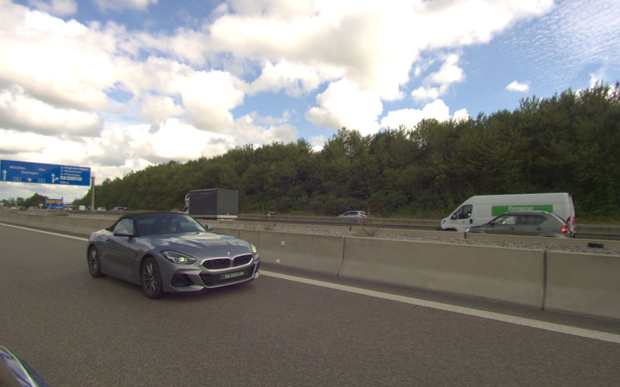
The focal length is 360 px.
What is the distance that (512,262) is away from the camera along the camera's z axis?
17.2ft

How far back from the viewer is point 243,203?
31.9 m

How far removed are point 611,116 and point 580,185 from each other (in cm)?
842

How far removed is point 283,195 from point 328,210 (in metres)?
14.4

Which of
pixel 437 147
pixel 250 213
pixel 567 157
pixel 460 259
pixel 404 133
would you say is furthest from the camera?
pixel 404 133

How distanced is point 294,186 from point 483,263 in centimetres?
6769

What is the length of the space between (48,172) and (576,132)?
292 feet

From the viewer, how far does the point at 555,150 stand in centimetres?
4140

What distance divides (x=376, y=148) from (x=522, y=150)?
27310mm

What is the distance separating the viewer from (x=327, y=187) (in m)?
65.4

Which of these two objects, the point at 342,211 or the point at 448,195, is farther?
the point at 342,211

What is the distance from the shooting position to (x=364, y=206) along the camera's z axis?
5666cm

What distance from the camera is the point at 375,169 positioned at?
60019 mm

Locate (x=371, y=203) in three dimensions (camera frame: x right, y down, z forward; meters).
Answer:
(9.96, 1.56, 57.61)

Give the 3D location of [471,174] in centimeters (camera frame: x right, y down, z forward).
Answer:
(2435, -271, 5356)

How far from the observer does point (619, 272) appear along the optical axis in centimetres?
449

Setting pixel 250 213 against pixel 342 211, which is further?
pixel 342 211

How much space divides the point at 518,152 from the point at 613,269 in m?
46.4

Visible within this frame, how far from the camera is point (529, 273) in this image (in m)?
5.08

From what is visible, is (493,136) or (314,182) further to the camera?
(314,182)

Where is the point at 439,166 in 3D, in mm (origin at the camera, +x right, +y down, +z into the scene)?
(18287, -3729, 50323)

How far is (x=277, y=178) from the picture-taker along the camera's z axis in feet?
239

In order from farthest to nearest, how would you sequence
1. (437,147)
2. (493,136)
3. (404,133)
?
(404,133)
(437,147)
(493,136)
